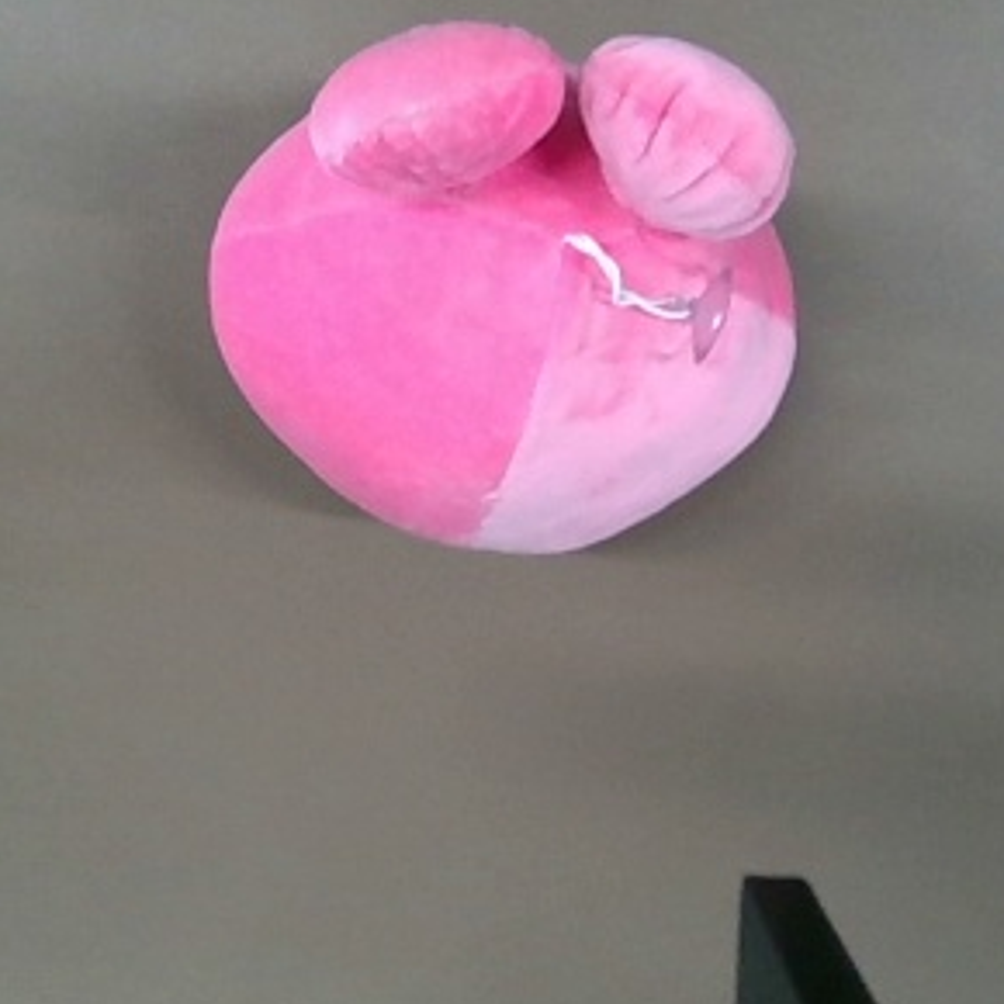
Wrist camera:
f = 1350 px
Determine the physical width of the toy @ (503, 285).
(A) 5.6 cm (B) 31.3 cm (C) 9.9 cm (D) 17.6 cm
-> (D) 17.6 cm
